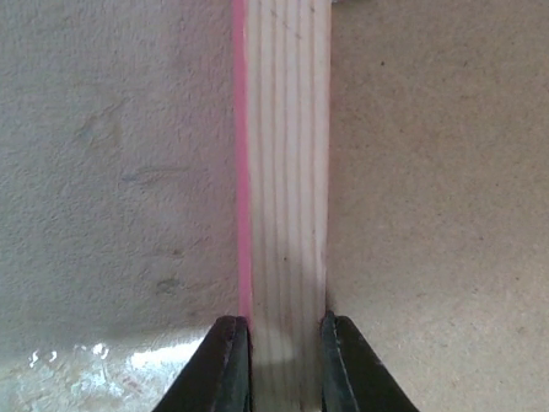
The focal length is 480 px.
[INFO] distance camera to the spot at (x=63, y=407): 107 mm
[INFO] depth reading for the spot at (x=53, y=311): 100 mm
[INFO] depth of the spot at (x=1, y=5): 83 mm
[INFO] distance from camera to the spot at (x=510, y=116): 93 mm
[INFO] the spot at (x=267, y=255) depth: 85 mm
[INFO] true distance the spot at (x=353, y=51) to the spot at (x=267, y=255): 40 mm
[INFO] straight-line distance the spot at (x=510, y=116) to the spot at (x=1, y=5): 98 mm
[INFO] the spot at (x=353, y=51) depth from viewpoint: 85 mm
